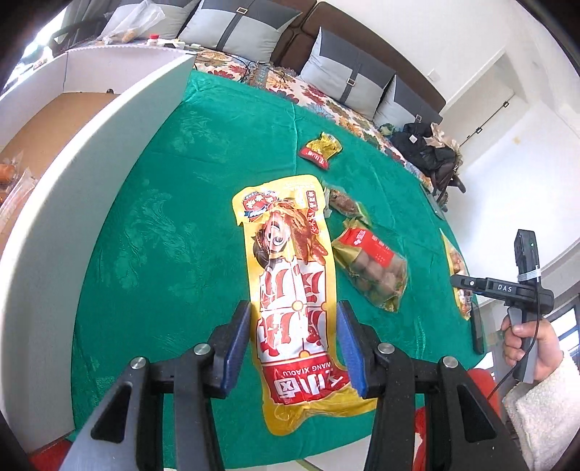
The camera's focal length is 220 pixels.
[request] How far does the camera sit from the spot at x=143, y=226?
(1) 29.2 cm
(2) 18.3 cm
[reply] 2
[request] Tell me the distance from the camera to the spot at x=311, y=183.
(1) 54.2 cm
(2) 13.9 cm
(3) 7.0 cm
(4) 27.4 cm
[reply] 2
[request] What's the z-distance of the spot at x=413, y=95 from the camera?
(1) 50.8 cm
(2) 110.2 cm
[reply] 2
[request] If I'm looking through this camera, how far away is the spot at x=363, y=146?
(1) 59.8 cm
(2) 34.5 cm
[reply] 1
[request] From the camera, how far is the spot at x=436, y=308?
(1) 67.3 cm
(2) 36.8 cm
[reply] 2
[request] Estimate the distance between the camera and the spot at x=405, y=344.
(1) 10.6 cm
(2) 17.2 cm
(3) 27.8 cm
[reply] 3
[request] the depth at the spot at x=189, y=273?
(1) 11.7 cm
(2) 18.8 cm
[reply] 2
